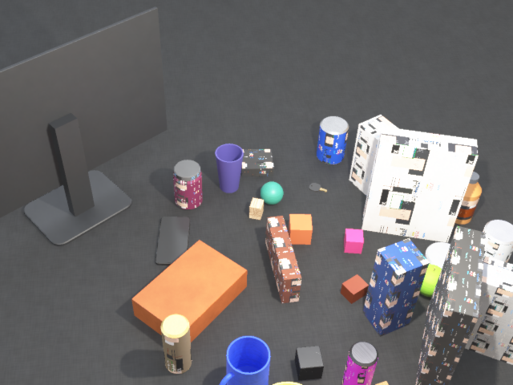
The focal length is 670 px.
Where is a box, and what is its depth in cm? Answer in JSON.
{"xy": [283, 260], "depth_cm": 143.3}
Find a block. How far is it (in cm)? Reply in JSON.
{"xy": [300, 228], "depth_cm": 154.5}
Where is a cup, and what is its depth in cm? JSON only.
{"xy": [229, 166], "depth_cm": 161.6}
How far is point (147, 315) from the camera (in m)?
1.374
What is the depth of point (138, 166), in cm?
175.2
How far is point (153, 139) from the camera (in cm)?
182.9
